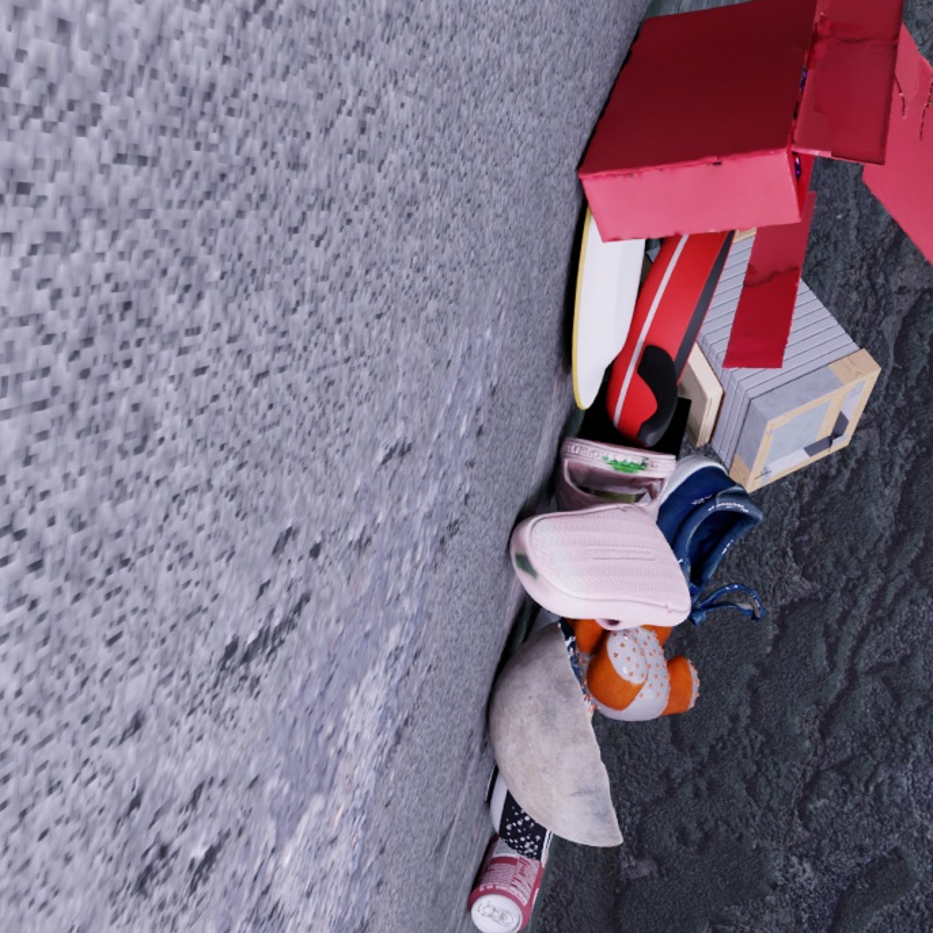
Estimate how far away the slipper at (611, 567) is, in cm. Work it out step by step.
Edge pixels: (512, 567), (680, 567)
Actual size across the line of sight ≈ 12.7 cm
Apparent size = 680 - 512 = 168 px
Focal length ≈ 1250 px
Depth = focal length · actual size / apparent size = 1250 · 12.7 / 168 = 94.5 cm
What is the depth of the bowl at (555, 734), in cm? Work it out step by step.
Edge pixels: (545, 625), (593, 847)
Actual size across the line of sight ≈ 17.8 cm
Apparent size = √((593 - 545)² + (847 - 625)²) = 227 px
Depth = focal length · actual size / apparent size = 1250 · 17.8 / 227 = 98.0 cm
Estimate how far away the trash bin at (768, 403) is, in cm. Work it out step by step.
Edge pixels: (709, 305), (849, 443)
Actual size across the line of sight ≈ 21.6 cm
Apparent size = √((849 - 709)² + (443 - 305)²) = 197 px
Depth = focal length · actual size / apparent size = 1250 · 21.6 / 197 = 137.1 cm
